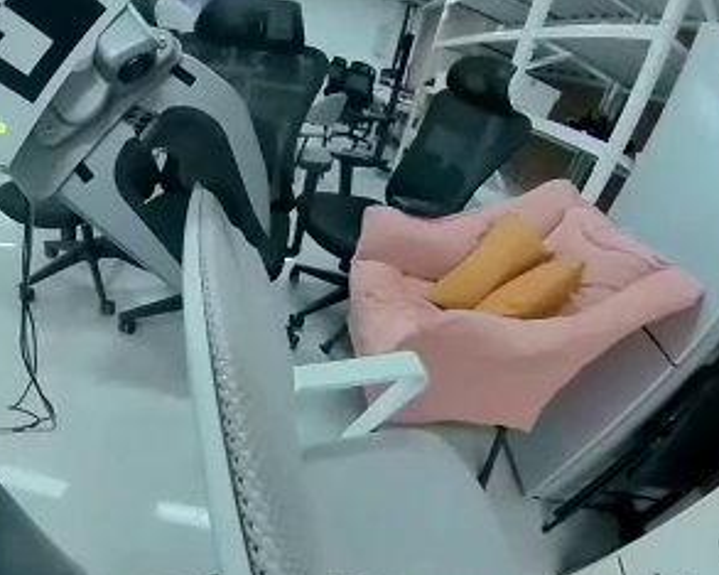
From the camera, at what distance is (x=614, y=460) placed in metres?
1.002

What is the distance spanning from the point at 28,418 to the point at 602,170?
6.427 ft

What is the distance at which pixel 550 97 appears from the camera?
79.69 inches

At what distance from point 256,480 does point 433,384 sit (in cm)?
80.6

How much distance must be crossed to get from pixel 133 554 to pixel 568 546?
1378mm

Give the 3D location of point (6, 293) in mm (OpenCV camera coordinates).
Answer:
(-1488, -80, 1196)

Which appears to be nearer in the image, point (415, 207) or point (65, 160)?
point (65, 160)

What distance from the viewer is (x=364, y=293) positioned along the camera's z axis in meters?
1.082

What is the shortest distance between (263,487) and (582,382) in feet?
3.940

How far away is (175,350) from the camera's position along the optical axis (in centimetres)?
120.3

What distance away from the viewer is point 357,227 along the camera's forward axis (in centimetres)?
140.4

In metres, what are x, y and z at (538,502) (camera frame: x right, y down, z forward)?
(0.673, 0.713, 1.142)

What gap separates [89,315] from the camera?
4.020 ft

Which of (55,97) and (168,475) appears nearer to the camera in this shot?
(55,97)

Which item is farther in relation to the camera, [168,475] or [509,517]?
[509,517]

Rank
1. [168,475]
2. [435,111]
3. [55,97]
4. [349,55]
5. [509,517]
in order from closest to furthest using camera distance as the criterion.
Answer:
[55,97], [168,475], [509,517], [435,111], [349,55]

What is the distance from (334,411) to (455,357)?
586mm

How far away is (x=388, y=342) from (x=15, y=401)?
1.160m

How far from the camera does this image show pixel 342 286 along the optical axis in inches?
65.42

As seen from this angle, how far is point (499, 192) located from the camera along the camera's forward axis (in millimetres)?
2045

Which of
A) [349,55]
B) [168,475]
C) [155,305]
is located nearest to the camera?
[168,475]

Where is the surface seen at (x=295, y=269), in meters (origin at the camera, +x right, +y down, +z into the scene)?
(-0.304, -0.094, 1.815)

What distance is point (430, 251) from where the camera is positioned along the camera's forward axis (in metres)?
1.167
